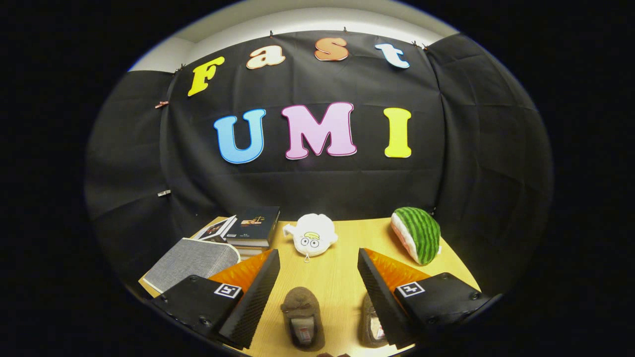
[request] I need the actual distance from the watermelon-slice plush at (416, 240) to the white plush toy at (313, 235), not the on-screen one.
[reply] Around 32.3 cm
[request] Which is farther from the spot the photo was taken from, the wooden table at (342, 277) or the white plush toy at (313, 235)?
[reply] The white plush toy
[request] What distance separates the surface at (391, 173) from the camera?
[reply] Around 80.3 cm
